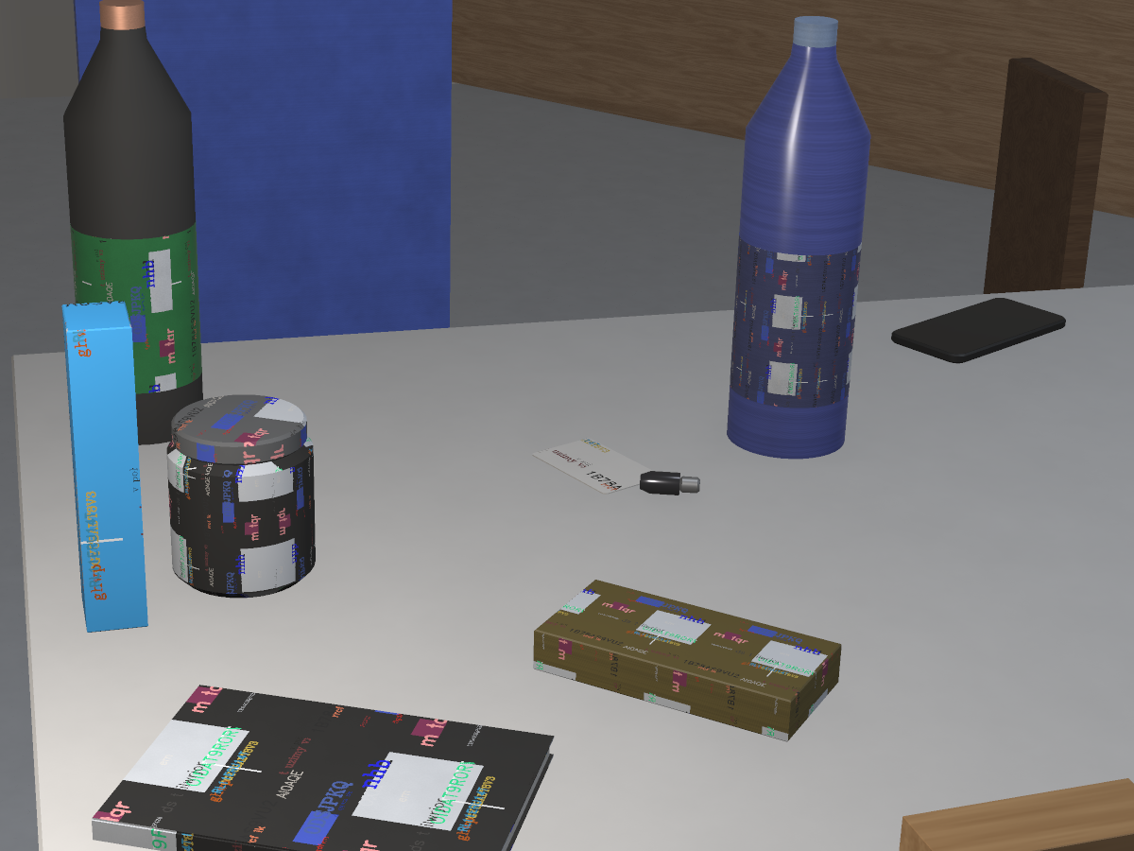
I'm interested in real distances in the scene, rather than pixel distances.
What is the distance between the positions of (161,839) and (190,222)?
0.568 m

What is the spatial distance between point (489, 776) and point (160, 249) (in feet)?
1.776

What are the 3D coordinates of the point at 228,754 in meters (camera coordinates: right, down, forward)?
(-0.178, 0.172, 1.078)

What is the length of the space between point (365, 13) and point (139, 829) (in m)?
1.909

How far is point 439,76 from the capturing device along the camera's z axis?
9.276ft

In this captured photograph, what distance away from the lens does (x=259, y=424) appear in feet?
4.127

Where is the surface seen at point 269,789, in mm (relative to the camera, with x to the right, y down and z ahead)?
(-152, 185, 1048)

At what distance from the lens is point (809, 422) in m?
1.488

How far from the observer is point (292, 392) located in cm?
159.1

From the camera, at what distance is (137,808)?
102.8 cm

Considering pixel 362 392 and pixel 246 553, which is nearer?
pixel 246 553

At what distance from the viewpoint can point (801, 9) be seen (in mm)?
5191

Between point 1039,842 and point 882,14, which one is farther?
point 882,14

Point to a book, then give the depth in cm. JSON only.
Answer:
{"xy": [322, 780], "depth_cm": 105.7}

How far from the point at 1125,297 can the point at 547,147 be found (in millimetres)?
3514

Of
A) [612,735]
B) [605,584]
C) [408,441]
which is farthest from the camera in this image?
[408,441]

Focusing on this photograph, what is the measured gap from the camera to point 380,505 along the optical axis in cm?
140.2

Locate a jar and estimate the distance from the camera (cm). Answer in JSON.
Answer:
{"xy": [241, 495], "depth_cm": 123.7}

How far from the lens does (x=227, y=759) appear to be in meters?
1.073
